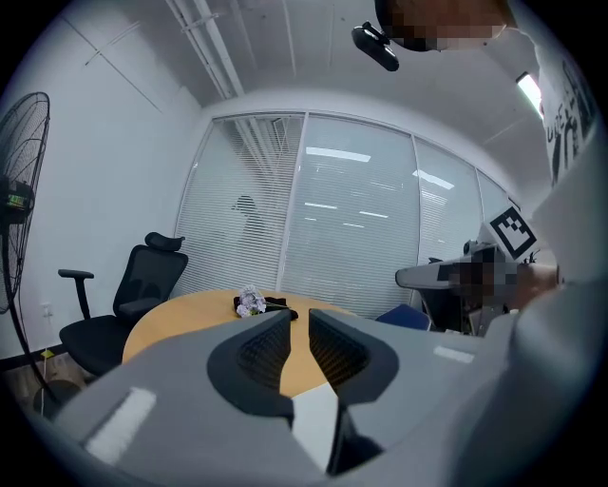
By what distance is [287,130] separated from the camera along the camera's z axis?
1.17 meters

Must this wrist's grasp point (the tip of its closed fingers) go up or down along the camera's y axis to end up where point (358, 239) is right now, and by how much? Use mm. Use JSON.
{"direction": "up", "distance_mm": 57}

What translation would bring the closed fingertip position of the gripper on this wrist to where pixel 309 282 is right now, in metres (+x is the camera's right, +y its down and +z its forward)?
(0.063, 0.261, 0.921)

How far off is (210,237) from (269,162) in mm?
825

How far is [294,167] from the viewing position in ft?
3.65

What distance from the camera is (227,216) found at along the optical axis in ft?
3.65

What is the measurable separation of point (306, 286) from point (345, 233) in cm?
49.6

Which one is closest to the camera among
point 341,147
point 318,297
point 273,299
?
point 273,299

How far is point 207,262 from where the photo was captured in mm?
1084

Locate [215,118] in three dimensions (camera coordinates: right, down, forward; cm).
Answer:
(-98.7, -142.2, 122.0)

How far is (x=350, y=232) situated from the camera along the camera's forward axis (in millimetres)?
1050

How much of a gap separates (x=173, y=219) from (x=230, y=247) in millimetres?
720

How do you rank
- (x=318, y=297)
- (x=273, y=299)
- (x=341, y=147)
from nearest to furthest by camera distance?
(x=273, y=299) → (x=318, y=297) → (x=341, y=147)

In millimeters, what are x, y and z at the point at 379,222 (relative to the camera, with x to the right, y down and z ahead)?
(634, -140, 1042)

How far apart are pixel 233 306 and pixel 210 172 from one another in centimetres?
124.4

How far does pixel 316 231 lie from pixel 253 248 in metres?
0.51

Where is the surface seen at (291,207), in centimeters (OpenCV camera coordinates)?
(-6.4, -24.4, 107.2)

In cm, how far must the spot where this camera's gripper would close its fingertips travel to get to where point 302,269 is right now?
94.9

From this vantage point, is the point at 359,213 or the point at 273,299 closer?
the point at 273,299

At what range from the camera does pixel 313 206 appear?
1.08 metres

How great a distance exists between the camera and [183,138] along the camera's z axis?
108.3 centimetres

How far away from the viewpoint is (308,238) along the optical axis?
1.06 metres

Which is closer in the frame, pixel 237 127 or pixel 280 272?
pixel 280 272

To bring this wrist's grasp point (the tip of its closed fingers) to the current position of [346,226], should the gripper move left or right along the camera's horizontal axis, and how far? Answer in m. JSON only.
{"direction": "right", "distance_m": 0.348}

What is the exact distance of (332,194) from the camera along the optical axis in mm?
1085

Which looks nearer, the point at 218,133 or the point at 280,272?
the point at 280,272

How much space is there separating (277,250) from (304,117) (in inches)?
52.09
